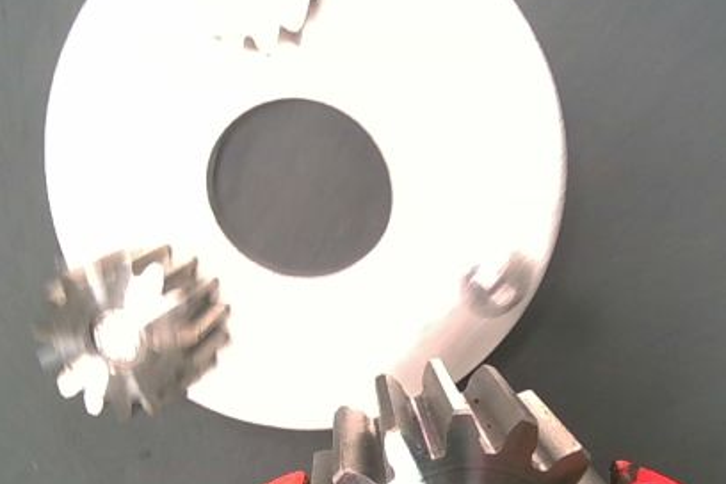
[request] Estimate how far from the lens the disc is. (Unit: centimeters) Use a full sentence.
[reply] Relative to the camera, the disc sits at a depth of 17.4cm.
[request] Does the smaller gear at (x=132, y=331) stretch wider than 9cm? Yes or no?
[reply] No.
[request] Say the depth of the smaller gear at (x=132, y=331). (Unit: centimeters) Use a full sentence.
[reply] The camera's distance to the smaller gear at (x=132, y=331) comes out to 16.5cm.
